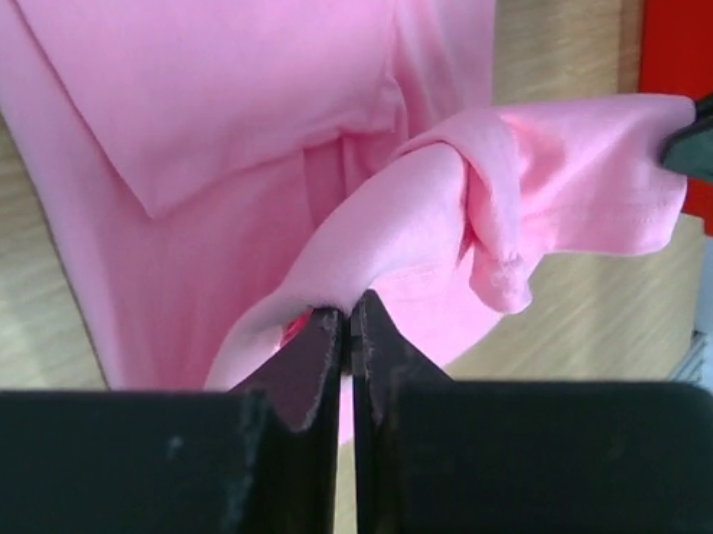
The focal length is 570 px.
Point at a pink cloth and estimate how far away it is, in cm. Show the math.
Position in the image: (210, 52)
Edge pixels: (13, 133), (667, 133)
Size in pixels = 667 − 13 = 654 px
Physical size ≈ 23.7 cm
Distance = focal length × physical size ÷ size in pixels = 570 × 23.7 ÷ 654 = 20.7 cm
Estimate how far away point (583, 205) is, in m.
0.234
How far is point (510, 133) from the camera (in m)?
0.206
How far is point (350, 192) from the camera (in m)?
0.256
